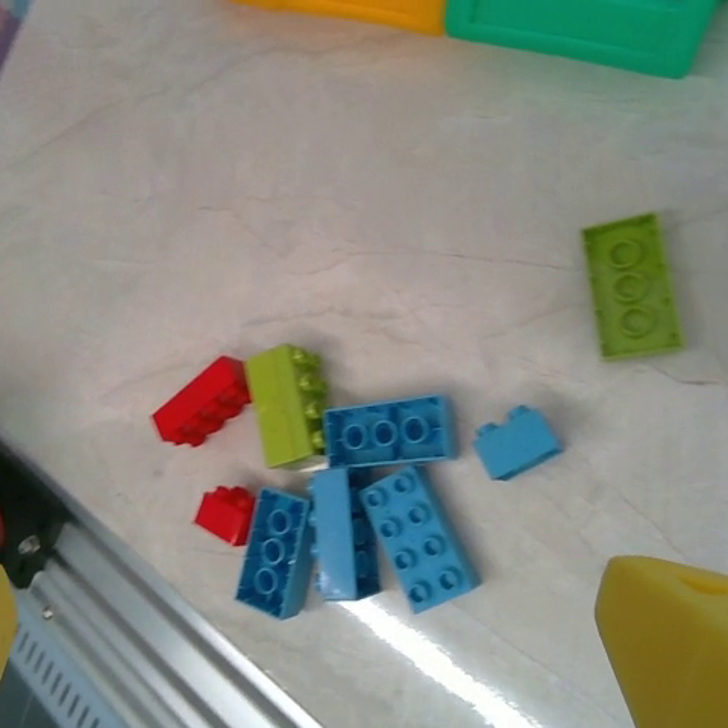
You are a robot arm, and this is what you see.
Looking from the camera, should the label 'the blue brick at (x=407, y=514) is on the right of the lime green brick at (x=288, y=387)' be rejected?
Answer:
no
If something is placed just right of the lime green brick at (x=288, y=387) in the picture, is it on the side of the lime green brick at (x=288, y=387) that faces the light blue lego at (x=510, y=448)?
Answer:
yes
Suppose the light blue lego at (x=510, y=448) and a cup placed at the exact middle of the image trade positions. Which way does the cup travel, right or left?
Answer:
right
